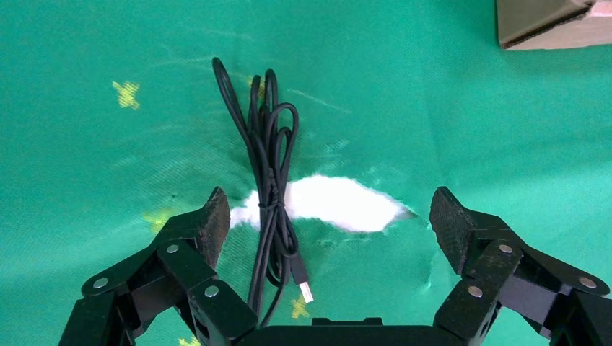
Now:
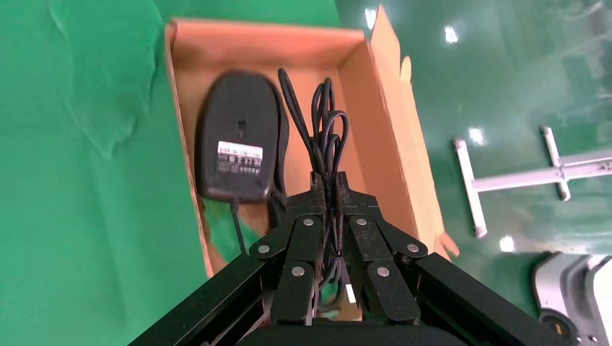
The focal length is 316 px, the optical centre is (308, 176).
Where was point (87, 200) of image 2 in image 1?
out of view
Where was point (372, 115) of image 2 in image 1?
out of view
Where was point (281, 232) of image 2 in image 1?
on the gripper
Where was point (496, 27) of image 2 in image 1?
out of view
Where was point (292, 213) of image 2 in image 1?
on the gripper
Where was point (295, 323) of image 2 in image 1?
on the gripper
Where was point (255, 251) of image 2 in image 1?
on the gripper
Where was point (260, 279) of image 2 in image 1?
on the gripper
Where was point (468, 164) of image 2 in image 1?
out of view
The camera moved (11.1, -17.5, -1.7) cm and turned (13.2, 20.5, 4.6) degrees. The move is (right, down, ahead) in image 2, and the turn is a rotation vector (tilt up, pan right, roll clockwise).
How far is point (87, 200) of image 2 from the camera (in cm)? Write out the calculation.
In image 1: out of view, so can't triangulate
Depth ~ 23.2 cm
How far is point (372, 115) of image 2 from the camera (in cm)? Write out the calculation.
In image 1: out of view, so can't triangulate
Depth ~ 32.7 cm
